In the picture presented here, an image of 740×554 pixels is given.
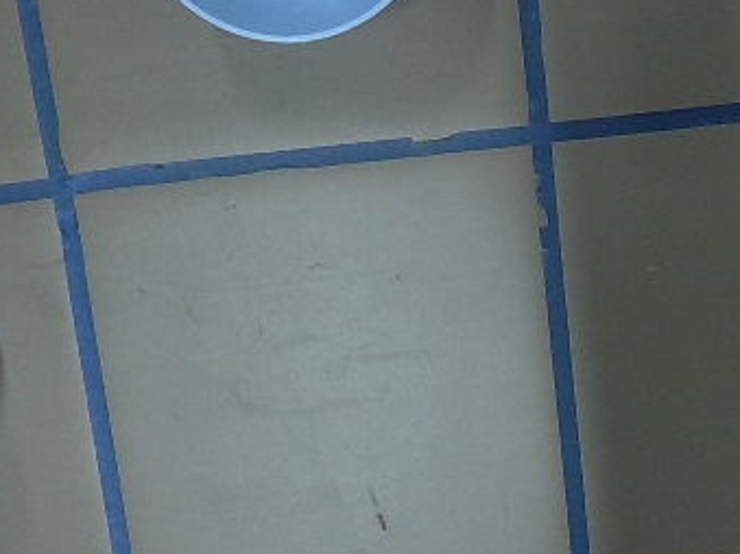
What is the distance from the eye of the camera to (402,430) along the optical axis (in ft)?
1.75

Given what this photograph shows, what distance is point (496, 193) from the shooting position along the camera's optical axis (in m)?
0.51

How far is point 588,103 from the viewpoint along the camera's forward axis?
1.609 feet

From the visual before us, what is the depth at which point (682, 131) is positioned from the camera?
0.49 m

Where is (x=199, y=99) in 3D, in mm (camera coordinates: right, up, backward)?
(-84, 89, -515)

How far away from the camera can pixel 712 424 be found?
0.51 metres

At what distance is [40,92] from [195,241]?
0.10 metres

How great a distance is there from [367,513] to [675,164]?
24.3 cm

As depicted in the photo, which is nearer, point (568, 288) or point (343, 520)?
point (568, 288)

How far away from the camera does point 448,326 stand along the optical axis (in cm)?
52.1

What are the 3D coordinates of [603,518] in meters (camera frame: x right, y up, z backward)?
(0.123, -0.128, -0.530)

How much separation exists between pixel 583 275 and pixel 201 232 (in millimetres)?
195

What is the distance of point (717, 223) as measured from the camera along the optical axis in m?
0.49

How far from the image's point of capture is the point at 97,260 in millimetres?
538

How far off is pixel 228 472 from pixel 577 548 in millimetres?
189

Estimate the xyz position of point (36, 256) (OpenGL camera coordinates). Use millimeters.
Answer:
(-168, 11, -542)

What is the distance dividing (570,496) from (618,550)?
0.04m

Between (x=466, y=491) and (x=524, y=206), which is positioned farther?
(x=466, y=491)

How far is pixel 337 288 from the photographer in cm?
52.5

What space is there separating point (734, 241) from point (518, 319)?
117mm
